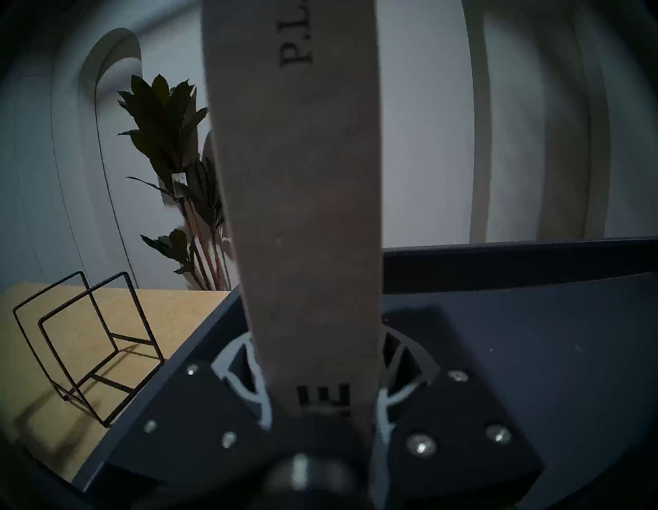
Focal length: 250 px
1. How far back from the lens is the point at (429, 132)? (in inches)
43.2 in
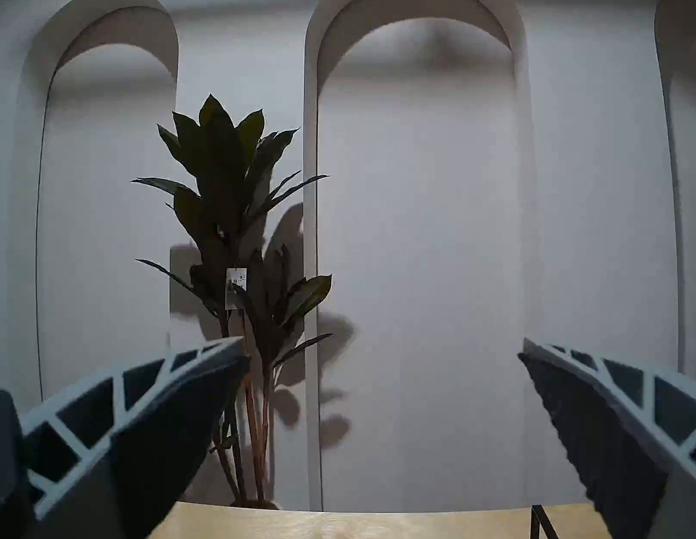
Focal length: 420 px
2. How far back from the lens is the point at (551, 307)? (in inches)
53.0 in
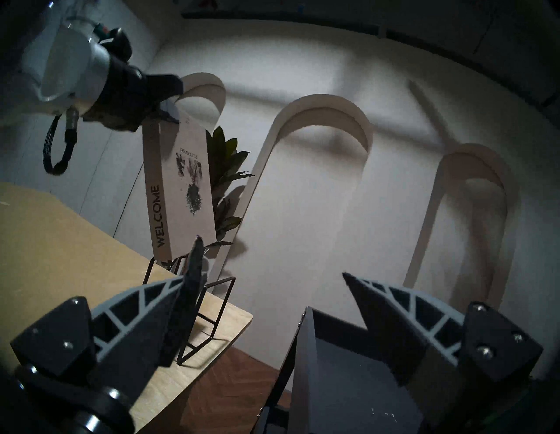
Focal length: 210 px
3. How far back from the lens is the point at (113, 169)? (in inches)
77.4 in
